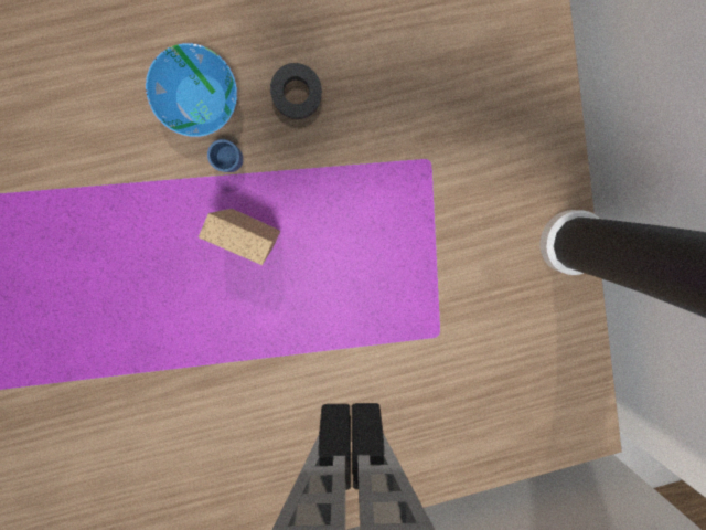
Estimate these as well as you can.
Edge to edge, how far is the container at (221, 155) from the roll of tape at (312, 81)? 2.7 in
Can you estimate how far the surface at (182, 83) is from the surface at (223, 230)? 8.8 in
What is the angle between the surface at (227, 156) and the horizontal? 0°
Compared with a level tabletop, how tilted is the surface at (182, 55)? 67°
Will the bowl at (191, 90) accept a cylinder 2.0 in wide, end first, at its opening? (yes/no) yes
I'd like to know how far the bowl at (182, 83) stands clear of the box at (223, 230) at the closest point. 3.4 in
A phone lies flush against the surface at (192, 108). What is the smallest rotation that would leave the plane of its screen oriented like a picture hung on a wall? 90°
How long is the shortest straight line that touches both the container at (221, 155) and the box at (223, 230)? 1.8 in
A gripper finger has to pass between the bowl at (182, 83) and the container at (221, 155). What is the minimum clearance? 0.4 in
